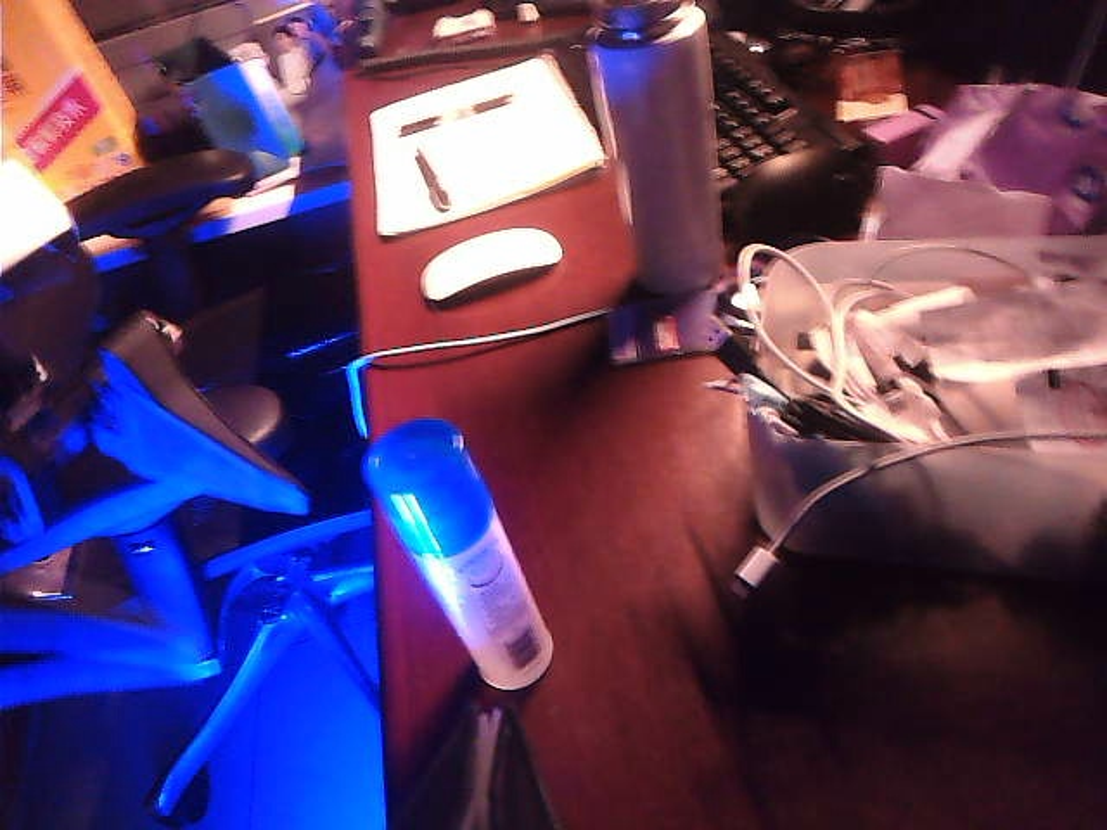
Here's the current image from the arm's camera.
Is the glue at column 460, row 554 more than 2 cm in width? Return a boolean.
true
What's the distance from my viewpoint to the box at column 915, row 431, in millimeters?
about 346 mm
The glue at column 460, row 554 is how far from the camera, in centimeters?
about 30.1 cm
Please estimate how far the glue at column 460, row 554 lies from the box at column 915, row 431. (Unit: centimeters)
about 20.4 cm
